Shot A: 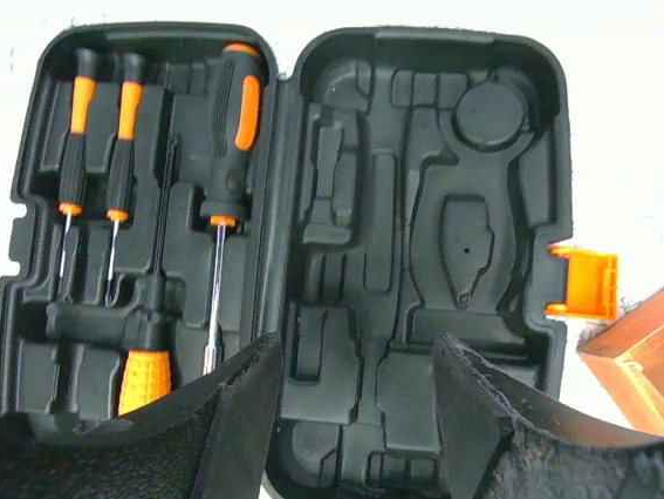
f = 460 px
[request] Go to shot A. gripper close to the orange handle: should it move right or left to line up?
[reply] Left
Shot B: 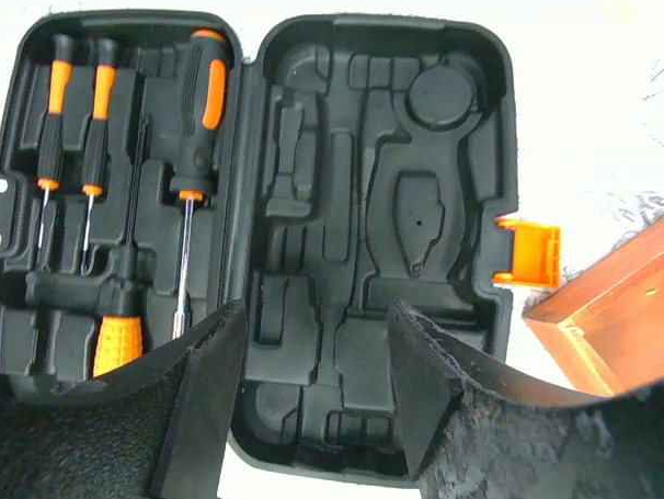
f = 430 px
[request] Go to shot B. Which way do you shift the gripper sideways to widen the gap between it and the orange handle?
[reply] Right
